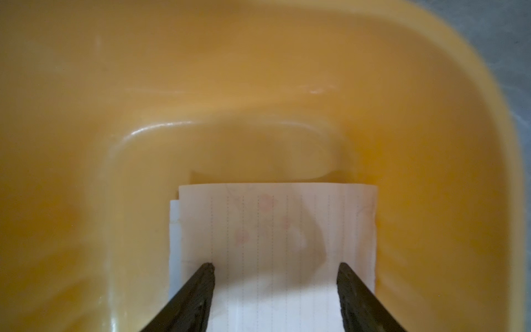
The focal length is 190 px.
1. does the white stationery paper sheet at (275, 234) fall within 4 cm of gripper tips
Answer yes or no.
Yes.
